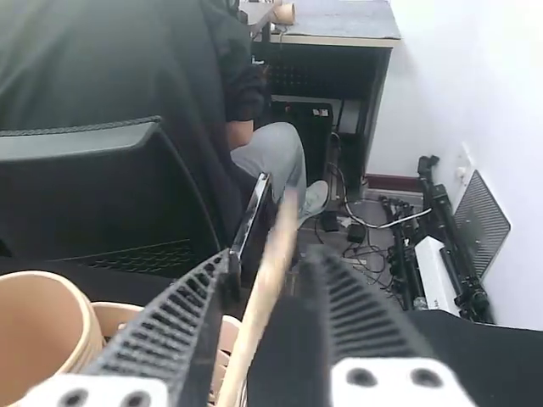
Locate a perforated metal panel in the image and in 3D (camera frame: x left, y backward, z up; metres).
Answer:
[481, 222], at (-0.445, -0.801, -0.050)

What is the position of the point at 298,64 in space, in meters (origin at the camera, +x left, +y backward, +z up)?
(-0.078, -0.961, 0.336)

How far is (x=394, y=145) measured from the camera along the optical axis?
109.9 cm

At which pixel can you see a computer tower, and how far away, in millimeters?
[310,127], 1025 millimeters

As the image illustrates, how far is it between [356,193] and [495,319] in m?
0.47

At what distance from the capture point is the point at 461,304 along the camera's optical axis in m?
0.74

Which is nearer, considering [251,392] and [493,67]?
[251,392]

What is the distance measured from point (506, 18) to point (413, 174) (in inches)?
18.34

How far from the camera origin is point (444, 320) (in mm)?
384

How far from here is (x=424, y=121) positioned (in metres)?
1.05

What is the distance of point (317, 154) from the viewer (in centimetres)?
107.1

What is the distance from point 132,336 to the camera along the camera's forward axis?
9.0 centimetres

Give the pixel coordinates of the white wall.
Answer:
(458, 76)

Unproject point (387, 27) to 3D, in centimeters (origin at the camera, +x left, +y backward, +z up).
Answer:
(-28.6, -91.6, 40.5)

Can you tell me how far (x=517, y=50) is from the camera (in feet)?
2.47

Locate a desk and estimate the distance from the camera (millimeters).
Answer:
(339, 25), 914 millimeters

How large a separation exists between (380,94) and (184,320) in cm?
101.4

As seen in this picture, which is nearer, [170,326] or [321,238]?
[170,326]

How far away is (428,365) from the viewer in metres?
0.08

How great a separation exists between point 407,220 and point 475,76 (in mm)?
369

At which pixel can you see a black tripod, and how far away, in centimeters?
(437, 199), 93.8 centimeters

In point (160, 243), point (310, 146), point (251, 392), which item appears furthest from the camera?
point (310, 146)

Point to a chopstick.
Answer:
(284, 213)
